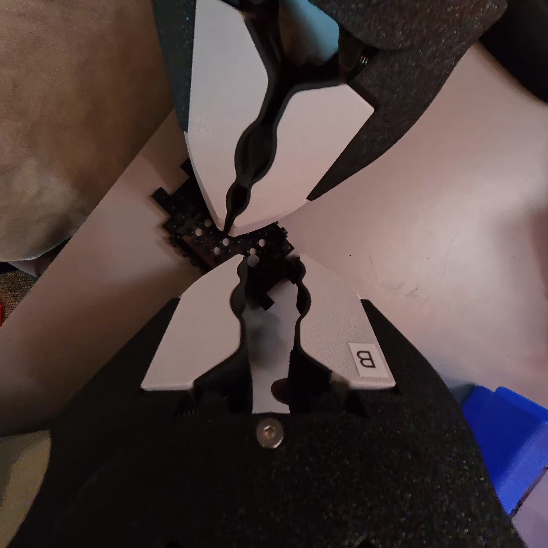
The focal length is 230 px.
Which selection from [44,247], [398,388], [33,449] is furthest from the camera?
[44,247]

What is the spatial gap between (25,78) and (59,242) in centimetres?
13.4

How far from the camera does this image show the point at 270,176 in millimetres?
100

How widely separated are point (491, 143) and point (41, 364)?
1.051 ft

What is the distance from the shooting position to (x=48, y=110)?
0.444 feet

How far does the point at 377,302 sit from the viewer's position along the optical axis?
0.504ft

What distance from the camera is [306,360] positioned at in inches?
2.76

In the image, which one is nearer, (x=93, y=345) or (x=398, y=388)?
(x=398, y=388)

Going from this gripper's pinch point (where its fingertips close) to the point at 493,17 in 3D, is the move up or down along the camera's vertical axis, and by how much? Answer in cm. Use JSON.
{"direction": "up", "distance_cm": 5.7}

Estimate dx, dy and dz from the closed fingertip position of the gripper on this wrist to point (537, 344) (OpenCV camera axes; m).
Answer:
(0.184, 0.058, 0.015)

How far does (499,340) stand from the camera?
0.159 meters

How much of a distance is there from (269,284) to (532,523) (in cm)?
24.6

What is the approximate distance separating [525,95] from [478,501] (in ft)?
0.699

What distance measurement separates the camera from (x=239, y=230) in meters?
0.128

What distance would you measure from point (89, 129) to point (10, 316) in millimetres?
132

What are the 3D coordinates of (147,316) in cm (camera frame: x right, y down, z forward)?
(-8.2, 2.8, 15.0)

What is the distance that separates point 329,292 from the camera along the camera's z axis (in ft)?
0.322

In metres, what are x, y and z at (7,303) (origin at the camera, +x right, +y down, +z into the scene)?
(-0.976, 0.109, 0.841)

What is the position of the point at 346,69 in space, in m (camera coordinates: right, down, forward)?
(0.024, -0.067, 0.075)

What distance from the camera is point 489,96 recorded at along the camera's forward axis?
0.140 metres

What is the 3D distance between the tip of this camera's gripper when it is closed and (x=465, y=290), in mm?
132

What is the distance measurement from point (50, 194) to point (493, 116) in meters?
0.299

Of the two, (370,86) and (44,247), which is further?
(44,247)

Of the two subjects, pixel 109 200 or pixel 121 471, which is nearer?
pixel 121 471

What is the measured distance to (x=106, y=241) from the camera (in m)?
0.144

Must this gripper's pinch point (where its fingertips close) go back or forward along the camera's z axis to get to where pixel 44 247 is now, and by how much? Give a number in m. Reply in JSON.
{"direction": "forward", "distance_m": 0.056}

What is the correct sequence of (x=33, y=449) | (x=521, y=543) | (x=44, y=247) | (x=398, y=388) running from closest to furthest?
(x=521, y=543), (x=398, y=388), (x=33, y=449), (x=44, y=247)
